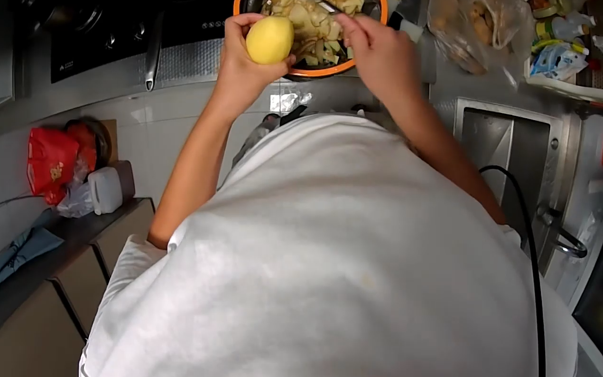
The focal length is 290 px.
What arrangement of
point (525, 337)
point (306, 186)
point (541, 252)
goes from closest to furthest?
point (525, 337)
point (306, 186)
point (541, 252)

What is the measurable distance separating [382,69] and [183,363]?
1.179 feet

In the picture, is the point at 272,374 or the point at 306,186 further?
the point at 306,186

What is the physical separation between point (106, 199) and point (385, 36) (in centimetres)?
152.3

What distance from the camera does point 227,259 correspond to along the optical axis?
0.234 meters

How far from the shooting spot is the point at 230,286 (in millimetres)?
217

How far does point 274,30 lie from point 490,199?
37.3 centimetres

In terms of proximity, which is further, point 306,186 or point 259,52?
point 259,52

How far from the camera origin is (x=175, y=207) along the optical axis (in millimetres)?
386

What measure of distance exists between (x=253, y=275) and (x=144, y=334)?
10.4cm

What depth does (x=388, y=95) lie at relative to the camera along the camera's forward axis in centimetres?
33.6

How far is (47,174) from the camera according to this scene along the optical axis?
3.474 feet

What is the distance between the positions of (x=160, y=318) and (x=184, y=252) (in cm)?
6.1

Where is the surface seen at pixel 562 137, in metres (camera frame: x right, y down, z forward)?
(0.856, -0.195, 0.665)

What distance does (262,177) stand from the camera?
1.087ft

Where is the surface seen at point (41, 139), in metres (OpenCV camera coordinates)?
(-1.283, -0.282, 1.009)

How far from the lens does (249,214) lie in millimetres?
266

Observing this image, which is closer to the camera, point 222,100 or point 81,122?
point 222,100

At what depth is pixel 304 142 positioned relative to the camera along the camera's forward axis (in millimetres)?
382

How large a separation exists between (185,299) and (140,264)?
0.148 meters

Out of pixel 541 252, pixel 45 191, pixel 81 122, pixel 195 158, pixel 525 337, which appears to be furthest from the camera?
pixel 81 122

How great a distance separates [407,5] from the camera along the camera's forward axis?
23.62 inches

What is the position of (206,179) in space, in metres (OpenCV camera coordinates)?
(-0.131, -0.014, 0.391)
